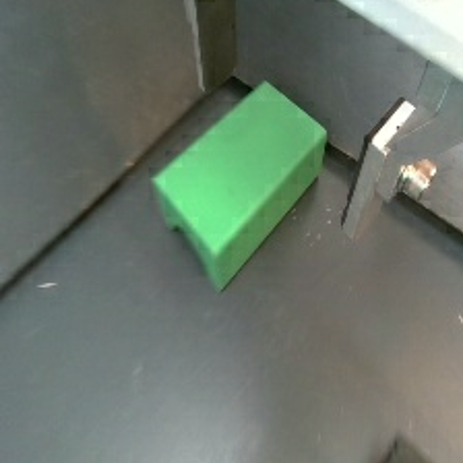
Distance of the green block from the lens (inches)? The camera sees the green block at a depth of 7.7in.
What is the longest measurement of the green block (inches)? From one end to the other, the green block is roughly 3.9in.
